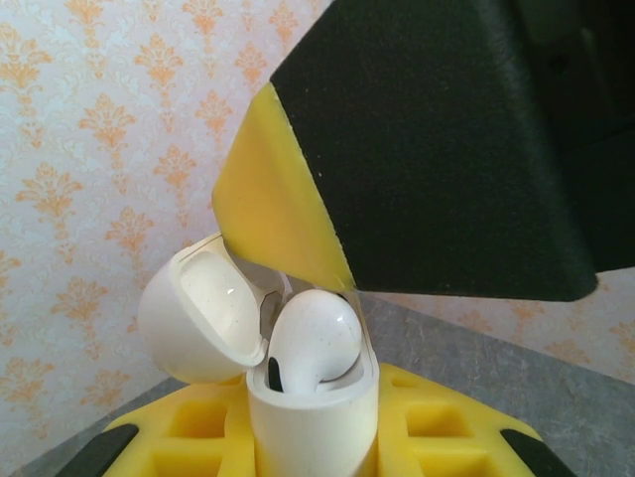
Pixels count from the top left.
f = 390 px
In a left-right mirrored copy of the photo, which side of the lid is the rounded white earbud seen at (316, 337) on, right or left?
Left

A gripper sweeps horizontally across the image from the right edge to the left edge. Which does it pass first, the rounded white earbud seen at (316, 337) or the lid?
The rounded white earbud

